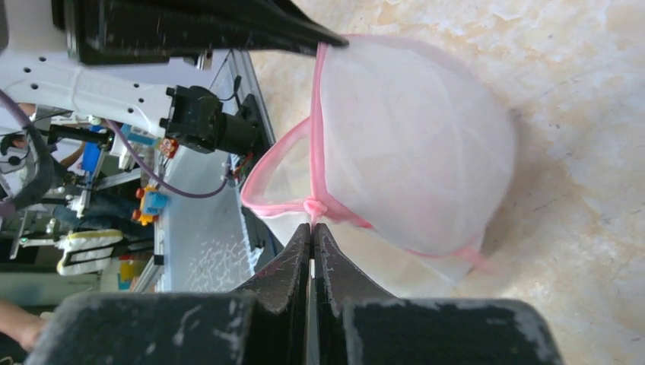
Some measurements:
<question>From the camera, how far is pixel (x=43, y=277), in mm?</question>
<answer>4301 millimetres</answer>
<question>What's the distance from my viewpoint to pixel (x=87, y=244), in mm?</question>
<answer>2514 millimetres</answer>
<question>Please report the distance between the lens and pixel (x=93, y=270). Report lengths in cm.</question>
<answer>271.5 centimetres</answer>
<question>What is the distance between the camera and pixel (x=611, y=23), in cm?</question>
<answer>21.5 centimetres</answer>
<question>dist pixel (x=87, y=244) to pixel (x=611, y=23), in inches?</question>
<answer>122.3 inches</answer>
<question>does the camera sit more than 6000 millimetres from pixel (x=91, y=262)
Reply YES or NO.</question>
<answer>NO</answer>
